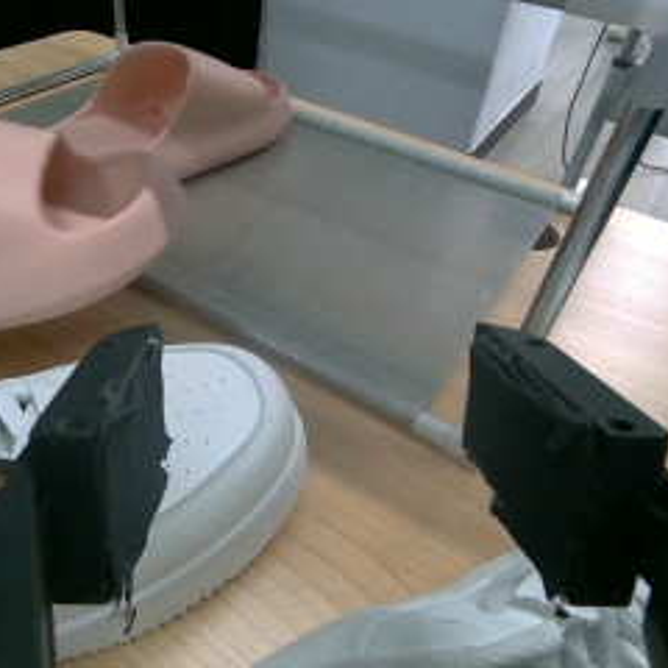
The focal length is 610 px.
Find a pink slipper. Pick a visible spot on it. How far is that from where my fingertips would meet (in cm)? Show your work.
Where the fingertips would meet: at (310, 368), depth ≈ 11.2 cm
Pink slipper: at (193, 109), depth ≈ 41.2 cm
Ahead = object depth − fingertip depth = 41.2 − 11.2 = 30.0 cm
Right of the fingertips ≈ -5.6 cm
Down from the fingertips ≈ -15.9 cm
Distance = √(ahead² + right² + down²) = √(30.0² + (-5.6)² + (-15.9)²) = 34.4 cm
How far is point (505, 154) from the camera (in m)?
1.913
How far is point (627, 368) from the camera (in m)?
0.325
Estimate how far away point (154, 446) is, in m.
0.089
